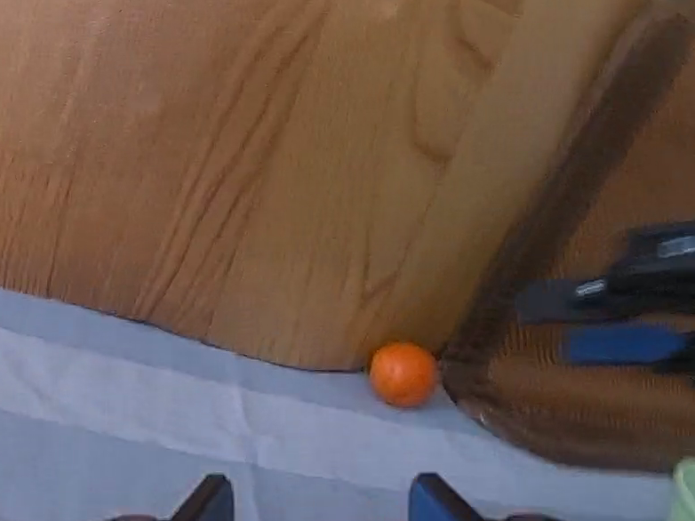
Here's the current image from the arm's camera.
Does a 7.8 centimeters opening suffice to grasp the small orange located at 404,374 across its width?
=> Yes
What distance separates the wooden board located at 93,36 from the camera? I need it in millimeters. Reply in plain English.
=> The z-distance from the camera to the wooden board located at 93,36 is 267 millimeters.
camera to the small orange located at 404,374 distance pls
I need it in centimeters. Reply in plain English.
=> In this image, the depth of the small orange located at 404,374 is roughly 37.5 centimeters.
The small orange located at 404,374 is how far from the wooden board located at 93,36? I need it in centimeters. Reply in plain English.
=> The distance separating the wooden board located at 93,36 and the small orange located at 404,374 is roughly 24.4 centimeters.
